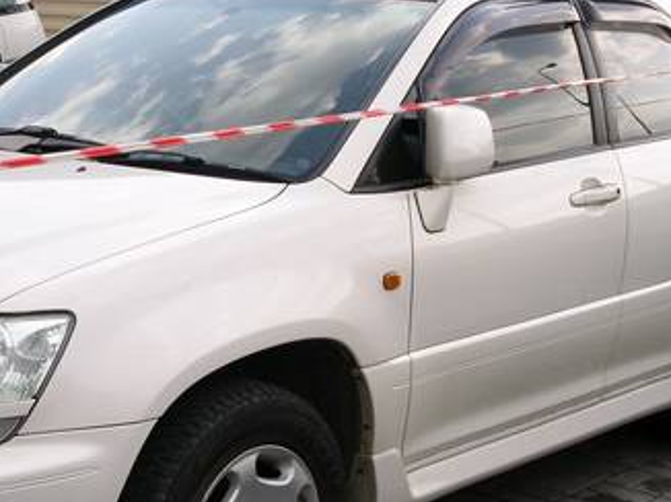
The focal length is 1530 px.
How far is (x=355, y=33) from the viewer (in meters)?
4.59

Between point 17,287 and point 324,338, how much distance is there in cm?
86

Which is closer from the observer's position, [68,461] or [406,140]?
[68,461]

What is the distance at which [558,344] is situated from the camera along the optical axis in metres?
4.73

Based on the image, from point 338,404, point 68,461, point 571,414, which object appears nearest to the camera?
point 68,461

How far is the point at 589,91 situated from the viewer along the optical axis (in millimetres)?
5107

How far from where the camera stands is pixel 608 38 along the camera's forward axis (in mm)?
5305

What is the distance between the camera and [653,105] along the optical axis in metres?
5.42

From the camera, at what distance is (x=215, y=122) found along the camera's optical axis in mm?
4371

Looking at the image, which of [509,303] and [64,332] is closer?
[64,332]

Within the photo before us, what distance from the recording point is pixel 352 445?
413cm

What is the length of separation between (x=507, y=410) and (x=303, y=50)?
4.05 ft

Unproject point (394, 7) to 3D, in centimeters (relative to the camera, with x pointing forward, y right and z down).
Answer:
(468, 18, -74)

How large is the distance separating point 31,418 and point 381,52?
1.70 meters

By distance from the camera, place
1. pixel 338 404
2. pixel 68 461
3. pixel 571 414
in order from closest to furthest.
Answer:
pixel 68 461, pixel 338 404, pixel 571 414

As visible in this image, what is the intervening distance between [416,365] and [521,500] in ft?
4.57

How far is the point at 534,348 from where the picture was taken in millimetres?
4621

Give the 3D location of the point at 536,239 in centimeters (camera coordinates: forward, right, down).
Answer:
(459, 59, -3)

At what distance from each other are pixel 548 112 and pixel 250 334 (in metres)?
1.67

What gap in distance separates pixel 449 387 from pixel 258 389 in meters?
0.78

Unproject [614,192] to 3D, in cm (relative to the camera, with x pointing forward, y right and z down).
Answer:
(496, 89, -19)

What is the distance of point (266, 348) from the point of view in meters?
3.72

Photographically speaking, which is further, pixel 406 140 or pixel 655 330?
pixel 655 330
